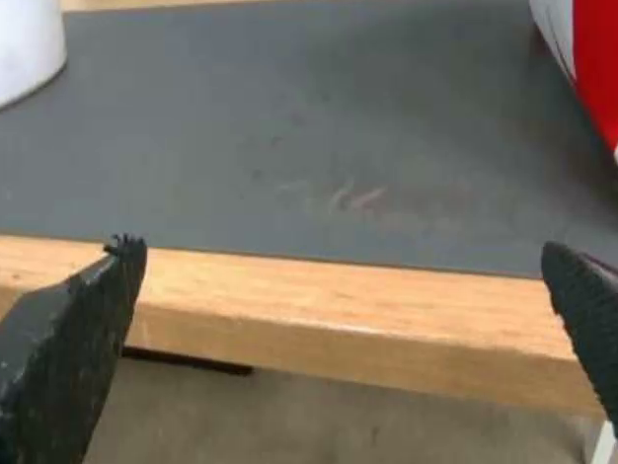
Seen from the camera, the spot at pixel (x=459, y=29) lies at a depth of 43.9 cm.
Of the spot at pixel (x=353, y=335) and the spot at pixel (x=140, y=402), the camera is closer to the spot at pixel (x=353, y=335).
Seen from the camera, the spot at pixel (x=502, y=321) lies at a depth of 18.9 cm.
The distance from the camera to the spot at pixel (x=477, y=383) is 18.9 cm.
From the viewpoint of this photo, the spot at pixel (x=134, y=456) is 124.3 cm away.
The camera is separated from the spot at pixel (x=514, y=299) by 19.5 cm.
